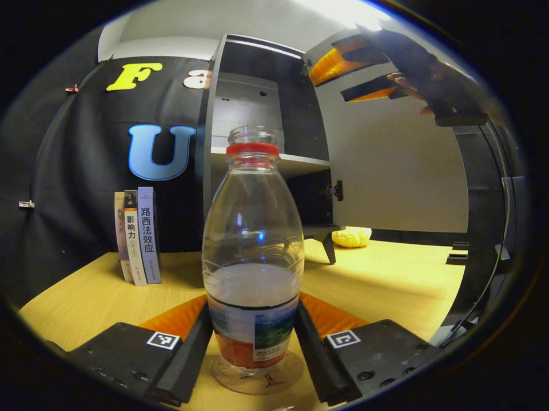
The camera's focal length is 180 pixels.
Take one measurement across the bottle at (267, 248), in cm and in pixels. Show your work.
True size ≈ 5.8 cm
Opposite edges: (202, 248), (303, 248)
Apparent size = 303 - 202 = 101 px
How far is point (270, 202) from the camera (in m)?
0.097
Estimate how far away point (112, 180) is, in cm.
59.6
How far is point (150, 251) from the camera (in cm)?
36.0
